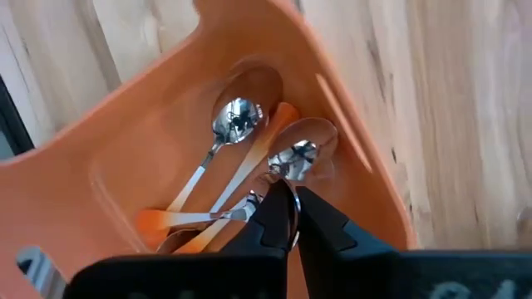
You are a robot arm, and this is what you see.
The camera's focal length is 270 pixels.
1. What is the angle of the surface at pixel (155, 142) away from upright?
about 84°
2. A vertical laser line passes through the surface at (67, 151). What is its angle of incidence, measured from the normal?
about 82°
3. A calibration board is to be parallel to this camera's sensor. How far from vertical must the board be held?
about 72°
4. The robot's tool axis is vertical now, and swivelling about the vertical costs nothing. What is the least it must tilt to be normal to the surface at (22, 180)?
about 71°
